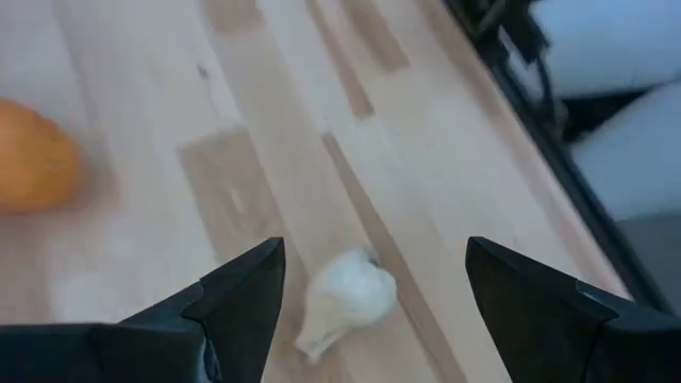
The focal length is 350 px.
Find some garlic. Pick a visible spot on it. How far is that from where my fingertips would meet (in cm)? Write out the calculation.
Where the fingertips would meet: at (375, 255), depth ≈ 11.0 cm
Garlic: at (351, 297), depth ≈ 17.1 cm
Ahead = object depth - fingertip depth = 17.1 - 11.0 = 6.1 cm
Right of the fingertips ≈ -0.6 cm
Down from the fingertips ≈ 3.2 cm
Straight-line distance = √(ahead² + right² + down²) = √(6.1² + (-0.6)² + 3.2²) = 6.9 cm
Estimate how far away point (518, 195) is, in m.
0.235
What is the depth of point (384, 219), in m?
0.220
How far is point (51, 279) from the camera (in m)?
0.192
